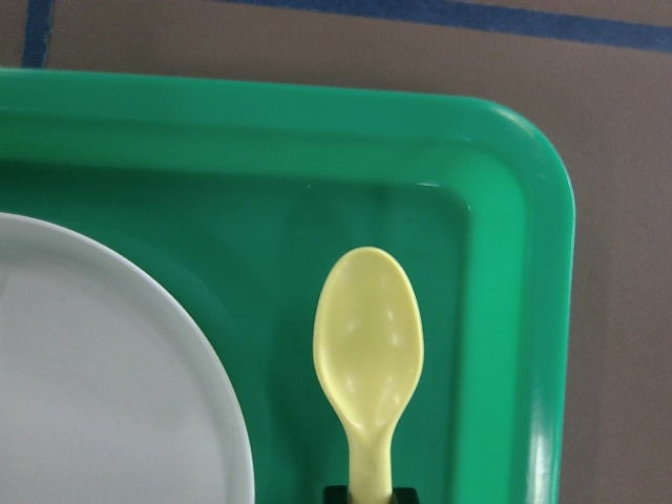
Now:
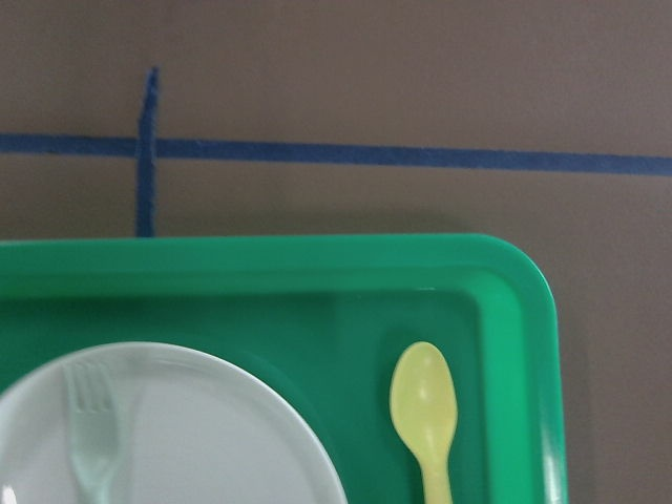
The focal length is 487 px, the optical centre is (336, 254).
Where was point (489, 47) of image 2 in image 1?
out of view
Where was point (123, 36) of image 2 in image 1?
out of view
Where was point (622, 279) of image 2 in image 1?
[666, 198]
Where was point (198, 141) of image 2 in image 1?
out of view
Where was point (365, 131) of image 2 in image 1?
out of view
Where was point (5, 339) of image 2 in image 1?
out of view
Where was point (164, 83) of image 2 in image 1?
out of view
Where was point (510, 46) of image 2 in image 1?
out of view
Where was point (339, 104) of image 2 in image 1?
out of view
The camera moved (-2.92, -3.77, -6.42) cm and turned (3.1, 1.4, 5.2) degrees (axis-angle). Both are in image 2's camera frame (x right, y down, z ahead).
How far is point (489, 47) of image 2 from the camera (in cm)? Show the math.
Same point in image 1: out of view, so can't triangulate
Estimated depth: about 26.9 cm
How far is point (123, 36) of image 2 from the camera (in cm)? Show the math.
Same point in image 1: out of view, so can't triangulate
Estimated depth: about 25.7 cm
